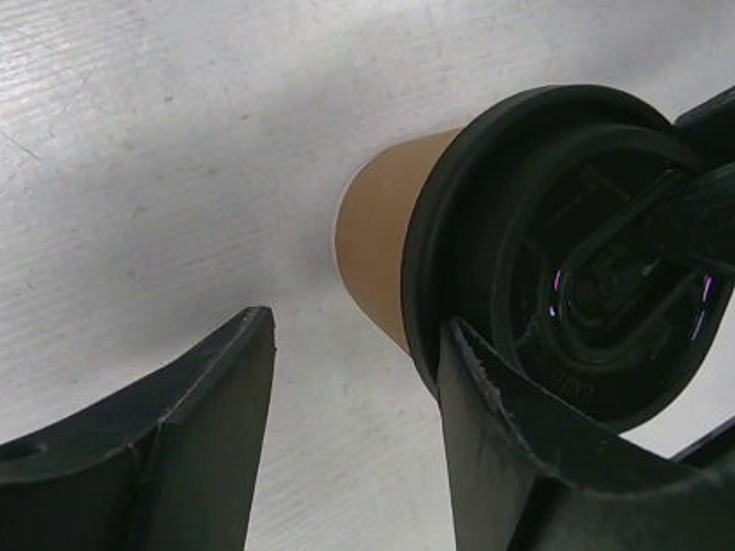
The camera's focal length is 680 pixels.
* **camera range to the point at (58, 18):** 0.188 m
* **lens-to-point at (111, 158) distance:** 0.200 m
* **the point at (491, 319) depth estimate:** 0.138 m
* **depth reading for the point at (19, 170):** 0.191 m
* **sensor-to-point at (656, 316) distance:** 0.158 m
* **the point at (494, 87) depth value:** 0.246 m
